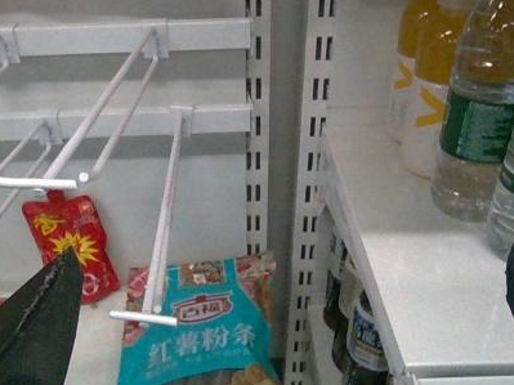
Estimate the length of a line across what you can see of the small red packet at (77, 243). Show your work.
Actual size ≈ 8.5 cm
Edge pixels: (43, 258), (105, 232)
Size in pixels = √((105 − 43)² + (258 − 232)²) = 67 px
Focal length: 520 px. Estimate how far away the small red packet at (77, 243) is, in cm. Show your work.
Depth = focal length × actual size / size in pixels = 520 × 8.5 / 67 = 66.0 cm
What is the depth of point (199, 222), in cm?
67.4
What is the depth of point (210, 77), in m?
0.57
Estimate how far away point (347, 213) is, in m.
0.48
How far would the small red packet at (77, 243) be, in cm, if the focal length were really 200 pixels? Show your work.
Depth = focal length × actual size / size in pixels = 200 × 8.5 / 67 = 25.4 cm
